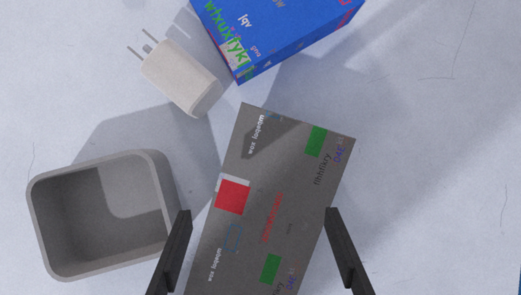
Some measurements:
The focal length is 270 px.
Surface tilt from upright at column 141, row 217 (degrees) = 90
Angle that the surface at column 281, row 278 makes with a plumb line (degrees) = 81
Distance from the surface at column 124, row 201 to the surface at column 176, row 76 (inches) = 4
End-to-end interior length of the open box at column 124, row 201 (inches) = 3
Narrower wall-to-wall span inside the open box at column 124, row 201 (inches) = 2
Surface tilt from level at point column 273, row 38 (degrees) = 19
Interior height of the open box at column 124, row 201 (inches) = 1
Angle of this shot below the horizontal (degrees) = 89
